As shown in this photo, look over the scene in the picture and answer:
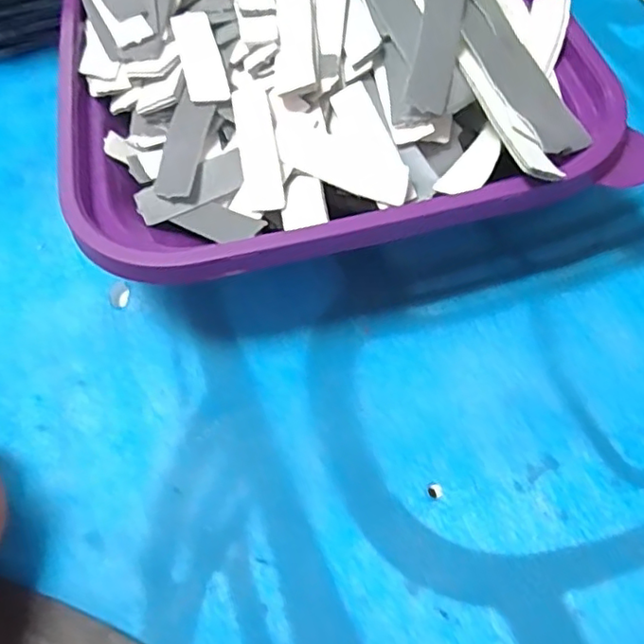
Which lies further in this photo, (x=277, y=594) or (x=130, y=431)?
(x=130, y=431)

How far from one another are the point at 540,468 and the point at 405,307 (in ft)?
0.215

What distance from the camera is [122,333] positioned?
0.675ft

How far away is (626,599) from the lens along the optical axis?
155 millimetres

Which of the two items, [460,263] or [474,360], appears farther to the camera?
[460,263]

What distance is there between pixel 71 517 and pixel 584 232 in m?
0.193

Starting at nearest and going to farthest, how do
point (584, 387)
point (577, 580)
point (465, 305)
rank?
point (577, 580) < point (584, 387) < point (465, 305)

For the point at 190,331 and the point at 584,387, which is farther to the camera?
the point at 190,331

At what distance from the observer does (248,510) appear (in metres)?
0.174

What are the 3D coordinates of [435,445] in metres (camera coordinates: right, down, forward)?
(0.034, 0.036, 0.176)

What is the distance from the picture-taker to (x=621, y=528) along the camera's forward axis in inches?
6.44

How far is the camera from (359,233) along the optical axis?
16.8 centimetres

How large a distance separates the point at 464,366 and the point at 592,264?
0.210 ft

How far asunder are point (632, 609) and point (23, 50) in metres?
0.327

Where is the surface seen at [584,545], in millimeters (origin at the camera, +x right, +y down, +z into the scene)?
(72, 60, 163)

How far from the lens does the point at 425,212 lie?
0.168m

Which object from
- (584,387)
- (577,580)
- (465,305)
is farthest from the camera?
(465,305)

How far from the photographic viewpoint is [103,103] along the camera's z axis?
0.211 meters

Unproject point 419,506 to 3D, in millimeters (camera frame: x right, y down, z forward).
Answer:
(28, 52, 171)

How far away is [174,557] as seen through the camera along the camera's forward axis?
0.561 feet

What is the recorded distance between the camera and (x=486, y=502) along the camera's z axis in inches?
6.71

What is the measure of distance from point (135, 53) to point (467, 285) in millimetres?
145

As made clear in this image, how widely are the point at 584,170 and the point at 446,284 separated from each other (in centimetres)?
5.8
